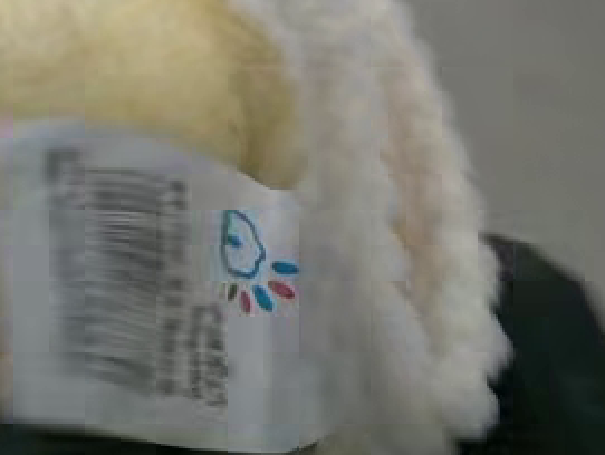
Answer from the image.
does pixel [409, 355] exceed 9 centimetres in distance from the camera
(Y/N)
N
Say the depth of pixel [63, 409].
Roughly 6.5 centimetres
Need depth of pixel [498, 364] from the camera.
Roughly 6.8 centimetres
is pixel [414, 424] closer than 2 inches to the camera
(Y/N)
N
